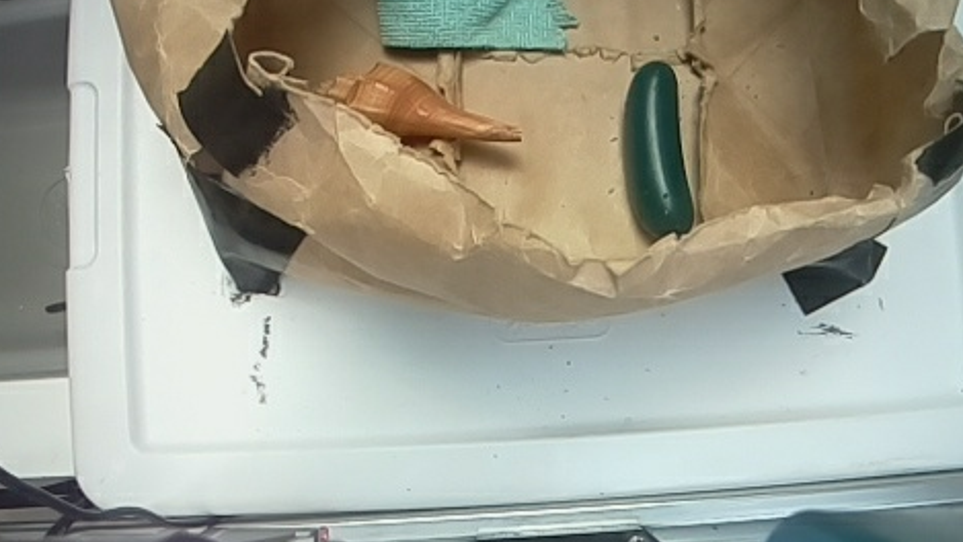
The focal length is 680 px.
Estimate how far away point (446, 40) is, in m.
0.276
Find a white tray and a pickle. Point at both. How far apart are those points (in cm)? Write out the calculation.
White tray: at (573, 432), depth ≈ 27.8 cm
Pickle: at (660, 146), depth ≈ 26.7 cm
Difference across the image ≈ 11.9 cm
Depth difference = 27.8 - 26.7 = 1.1 cm
Total distance = sqrt(difference across the image^2 + depth difference^2) = sqrt(11.9^2 + 1.1^2) = 12.0 cm
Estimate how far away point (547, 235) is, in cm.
28.3
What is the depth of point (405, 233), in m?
0.164
